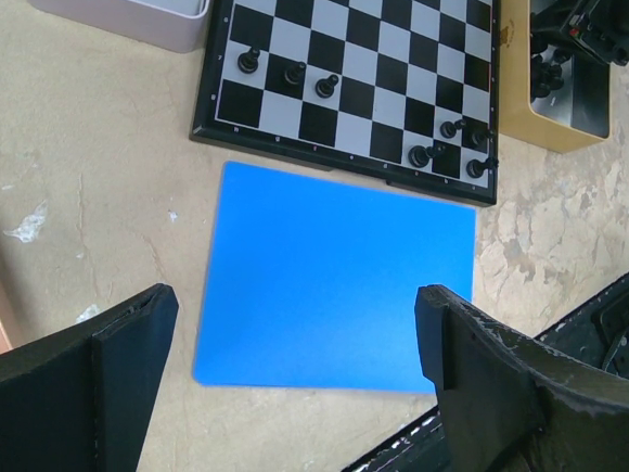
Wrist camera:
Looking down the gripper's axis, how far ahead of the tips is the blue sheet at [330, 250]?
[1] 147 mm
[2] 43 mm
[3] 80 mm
[1]

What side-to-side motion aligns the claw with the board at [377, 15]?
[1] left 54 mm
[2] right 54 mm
[2]

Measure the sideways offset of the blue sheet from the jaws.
Right 11 mm

